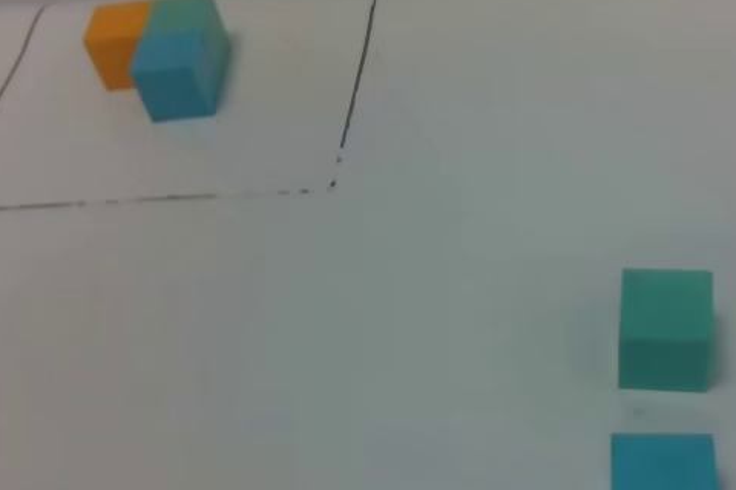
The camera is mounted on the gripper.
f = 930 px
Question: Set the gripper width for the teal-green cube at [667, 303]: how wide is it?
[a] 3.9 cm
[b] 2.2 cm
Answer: a

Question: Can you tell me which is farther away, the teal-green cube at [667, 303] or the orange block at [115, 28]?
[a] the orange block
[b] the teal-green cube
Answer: a

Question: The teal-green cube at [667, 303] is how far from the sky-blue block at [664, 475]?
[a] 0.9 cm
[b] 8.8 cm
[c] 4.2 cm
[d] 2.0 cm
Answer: b

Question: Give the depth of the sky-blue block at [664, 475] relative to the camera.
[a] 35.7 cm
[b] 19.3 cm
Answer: a

